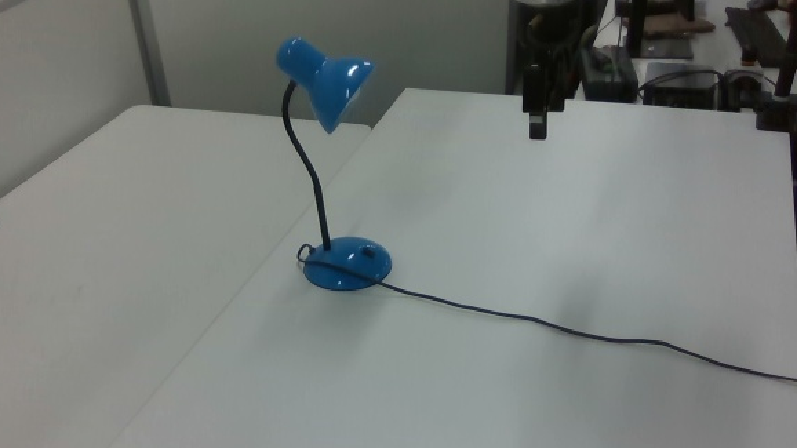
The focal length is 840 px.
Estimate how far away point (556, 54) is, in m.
1.084
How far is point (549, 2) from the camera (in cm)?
100.6
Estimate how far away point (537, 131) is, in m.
1.096
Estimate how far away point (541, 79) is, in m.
1.037
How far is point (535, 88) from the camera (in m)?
1.046
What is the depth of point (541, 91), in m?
1.044
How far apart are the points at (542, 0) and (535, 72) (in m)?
0.083
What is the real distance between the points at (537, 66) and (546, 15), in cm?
6.0
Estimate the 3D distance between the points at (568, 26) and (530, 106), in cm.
10.4
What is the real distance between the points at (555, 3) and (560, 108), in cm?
18.7
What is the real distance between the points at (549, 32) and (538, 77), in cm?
5.6
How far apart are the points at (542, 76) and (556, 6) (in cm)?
8.4
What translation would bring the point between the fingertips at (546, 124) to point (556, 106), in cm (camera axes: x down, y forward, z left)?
-3.1, 2.6, -1.9
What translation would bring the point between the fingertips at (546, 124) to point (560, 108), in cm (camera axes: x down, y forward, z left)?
-2.9, 2.5, -2.5
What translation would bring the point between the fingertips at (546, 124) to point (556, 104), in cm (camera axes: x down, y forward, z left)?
-3.4, 2.4, -1.9
